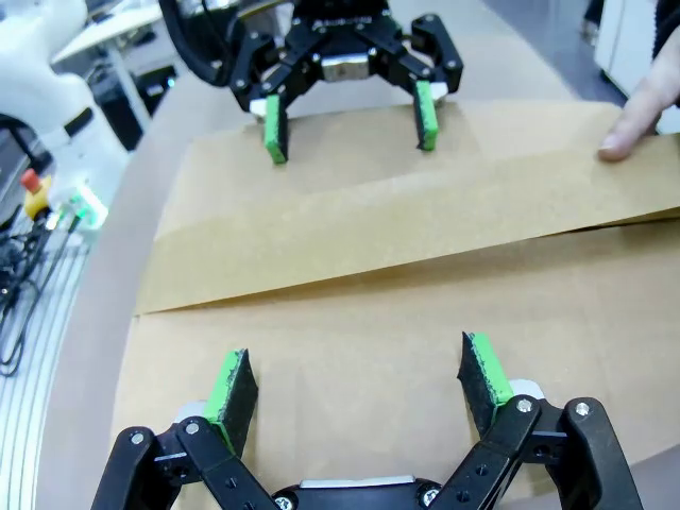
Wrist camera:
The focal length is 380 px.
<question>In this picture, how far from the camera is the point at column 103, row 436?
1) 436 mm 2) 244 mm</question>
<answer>2) 244 mm</answer>
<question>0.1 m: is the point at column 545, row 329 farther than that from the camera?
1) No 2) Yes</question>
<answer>2) Yes</answer>
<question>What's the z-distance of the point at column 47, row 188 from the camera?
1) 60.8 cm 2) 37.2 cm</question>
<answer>1) 60.8 cm</answer>
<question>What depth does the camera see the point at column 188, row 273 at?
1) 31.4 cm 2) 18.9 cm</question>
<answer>2) 18.9 cm</answer>
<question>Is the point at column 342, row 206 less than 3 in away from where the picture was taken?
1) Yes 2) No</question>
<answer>2) No</answer>
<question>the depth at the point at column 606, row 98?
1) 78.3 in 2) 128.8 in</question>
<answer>1) 78.3 in</answer>
